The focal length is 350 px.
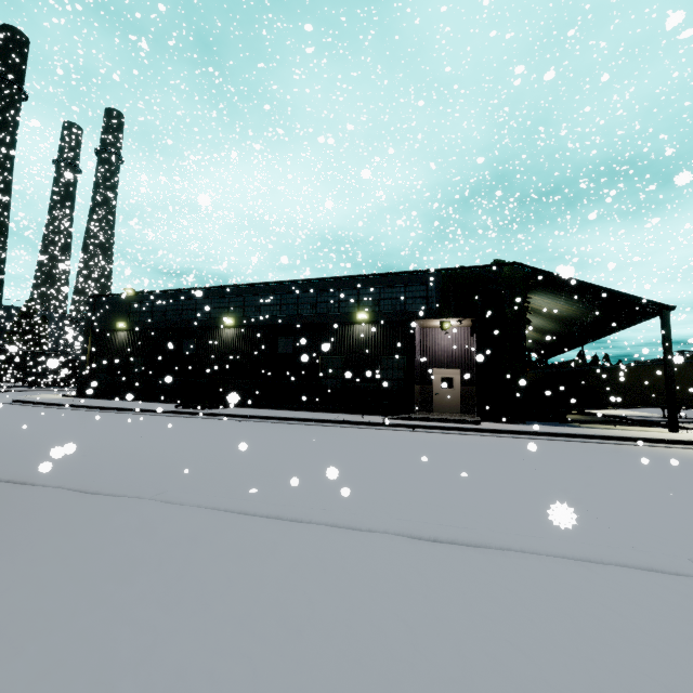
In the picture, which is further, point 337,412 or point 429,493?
point 337,412

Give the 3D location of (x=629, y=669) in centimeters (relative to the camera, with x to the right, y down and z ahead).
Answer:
(147, 168, 180)

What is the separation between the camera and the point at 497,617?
7.15 ft

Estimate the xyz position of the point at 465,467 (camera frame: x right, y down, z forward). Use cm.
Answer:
(268, 273, 783)

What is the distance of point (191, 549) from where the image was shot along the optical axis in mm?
2941

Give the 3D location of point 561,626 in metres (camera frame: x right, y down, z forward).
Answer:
(1.32, 1.72, 2.12)

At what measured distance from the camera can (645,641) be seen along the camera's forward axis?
2.01 meters

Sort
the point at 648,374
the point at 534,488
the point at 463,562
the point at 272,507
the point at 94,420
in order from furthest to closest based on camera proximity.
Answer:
the point at 648,374 > the point at 94,420 > the point at 534,488 > the point at 272,507 > the point at 463,562

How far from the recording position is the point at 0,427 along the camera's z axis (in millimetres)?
11766

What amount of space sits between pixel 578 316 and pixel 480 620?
74.9 feet

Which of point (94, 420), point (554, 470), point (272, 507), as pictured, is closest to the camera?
point (272, 507)

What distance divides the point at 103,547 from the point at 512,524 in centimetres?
452

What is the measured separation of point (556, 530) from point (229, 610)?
405 cm

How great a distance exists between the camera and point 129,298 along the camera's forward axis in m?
25.8

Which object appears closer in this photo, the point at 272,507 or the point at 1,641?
the point at 1,641

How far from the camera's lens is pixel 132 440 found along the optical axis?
32.8 ft

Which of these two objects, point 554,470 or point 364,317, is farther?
point 364,317

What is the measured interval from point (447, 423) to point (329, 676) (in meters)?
14.5

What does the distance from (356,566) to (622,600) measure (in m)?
1.87

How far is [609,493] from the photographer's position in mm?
6094

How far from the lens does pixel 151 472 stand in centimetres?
648

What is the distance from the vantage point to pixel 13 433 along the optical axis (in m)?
10.5

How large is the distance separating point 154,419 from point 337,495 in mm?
13404
